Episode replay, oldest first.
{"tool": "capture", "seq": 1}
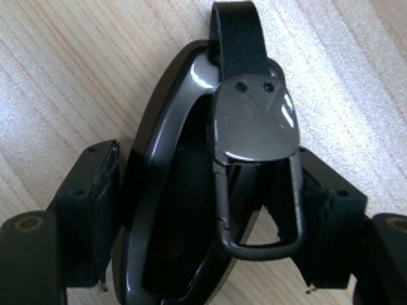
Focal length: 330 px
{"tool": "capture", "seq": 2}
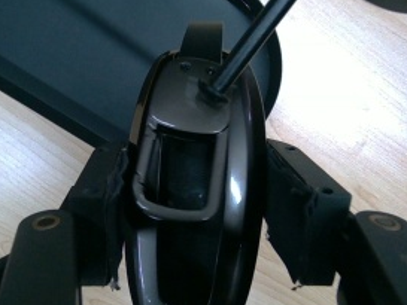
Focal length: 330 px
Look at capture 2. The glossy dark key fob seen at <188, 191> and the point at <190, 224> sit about 8 mm from each other.
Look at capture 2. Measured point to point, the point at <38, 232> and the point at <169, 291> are 42 mm apart.
